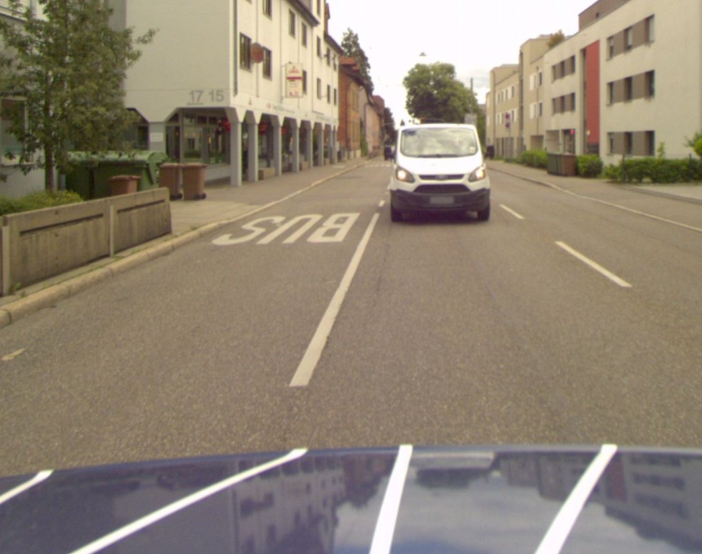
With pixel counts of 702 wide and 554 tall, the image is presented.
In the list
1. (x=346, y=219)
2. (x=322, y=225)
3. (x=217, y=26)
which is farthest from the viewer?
(x=217, y=26)

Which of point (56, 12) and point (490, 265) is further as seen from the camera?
point (56, 12)

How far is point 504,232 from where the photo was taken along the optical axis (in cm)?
1107

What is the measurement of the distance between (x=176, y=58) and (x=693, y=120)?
21.2 m

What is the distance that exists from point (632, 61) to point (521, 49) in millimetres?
32890

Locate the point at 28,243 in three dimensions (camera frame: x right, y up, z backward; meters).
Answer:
(-3.38, 0.41, -6.82)

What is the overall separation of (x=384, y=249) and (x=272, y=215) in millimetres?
6077

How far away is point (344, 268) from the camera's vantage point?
8.49 metres

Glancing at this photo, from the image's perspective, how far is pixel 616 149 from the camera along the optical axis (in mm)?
33607

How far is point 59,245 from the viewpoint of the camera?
7.35m

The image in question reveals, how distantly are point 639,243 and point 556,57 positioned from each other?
4165cm

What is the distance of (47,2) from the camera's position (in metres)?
11.3

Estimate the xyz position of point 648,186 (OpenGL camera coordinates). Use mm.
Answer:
(10484, 3102, -20111)

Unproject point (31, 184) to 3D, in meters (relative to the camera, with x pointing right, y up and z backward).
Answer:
(-6.43, 1.96, -12.77)

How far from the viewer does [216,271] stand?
8763mm

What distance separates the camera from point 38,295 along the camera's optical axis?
23.4 ft

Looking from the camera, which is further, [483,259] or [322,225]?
[322,225]

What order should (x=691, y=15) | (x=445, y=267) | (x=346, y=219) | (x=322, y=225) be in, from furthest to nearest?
(x=691, y=15) > (x=346, y=219) > (x=322, y=225) > (x=445, y=267)

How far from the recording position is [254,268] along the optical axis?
8.82 m

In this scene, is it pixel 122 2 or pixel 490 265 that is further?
pixel 122 2

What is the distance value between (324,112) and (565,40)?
23.1m

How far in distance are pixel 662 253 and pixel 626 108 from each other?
2614 cm

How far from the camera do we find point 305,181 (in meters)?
25.6
